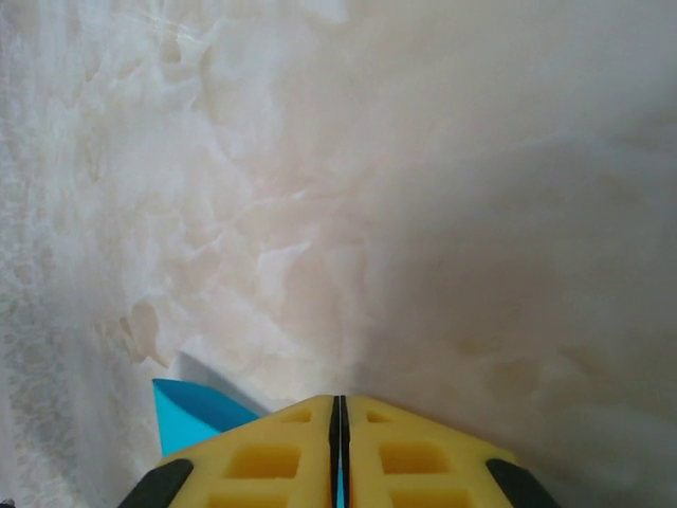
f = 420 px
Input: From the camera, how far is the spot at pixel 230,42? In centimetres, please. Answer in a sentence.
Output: Measured from the camera, the spot at pixel 230,42 is 11.4 cm away.
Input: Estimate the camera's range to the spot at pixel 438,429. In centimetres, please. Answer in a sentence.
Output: The distance from the camera to the spot at pixel 438,429 is 7.3 cm.
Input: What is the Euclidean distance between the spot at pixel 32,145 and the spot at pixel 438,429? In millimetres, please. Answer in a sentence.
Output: Measured point to point, the spot at pixel 32,145 and the spot at pixel 438,429 are 300 mm apart.
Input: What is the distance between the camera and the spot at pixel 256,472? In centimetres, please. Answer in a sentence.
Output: From the lens, the spot at pixel 256,472 is about 7.1 cm away.
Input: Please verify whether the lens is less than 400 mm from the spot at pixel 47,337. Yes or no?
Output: Yes.
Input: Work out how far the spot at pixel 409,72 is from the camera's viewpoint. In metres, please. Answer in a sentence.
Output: The distance between the lens and the spot at pixel 409,72 is 0.078 m.
